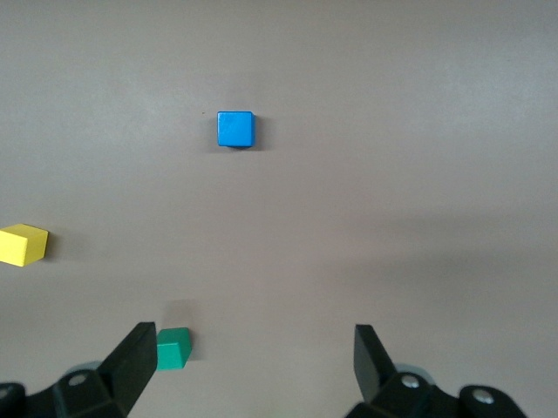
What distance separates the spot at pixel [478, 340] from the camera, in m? 0.588 m
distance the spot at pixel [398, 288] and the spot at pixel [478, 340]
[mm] 174 mm
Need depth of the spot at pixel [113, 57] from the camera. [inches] 20.4 in
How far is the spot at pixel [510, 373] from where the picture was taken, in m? 0.598 m
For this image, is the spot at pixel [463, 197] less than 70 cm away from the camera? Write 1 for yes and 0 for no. 1
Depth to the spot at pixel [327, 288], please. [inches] 22.7 in
